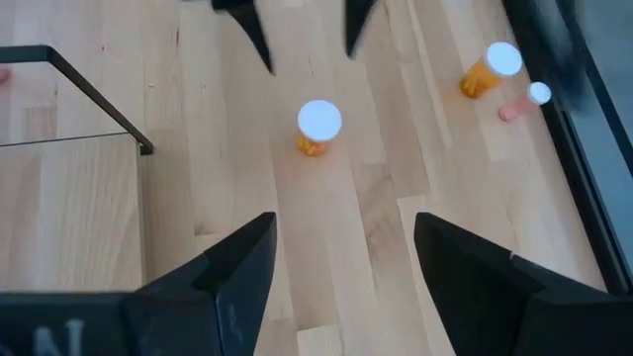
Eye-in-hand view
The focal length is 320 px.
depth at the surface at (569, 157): 421 millimetres.
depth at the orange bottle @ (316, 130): 327 millimetres.
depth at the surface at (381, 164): 398 millimetres.
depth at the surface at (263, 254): 93 millimetres.
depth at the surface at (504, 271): 66 millimetres.
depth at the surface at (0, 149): 301 millimetres.
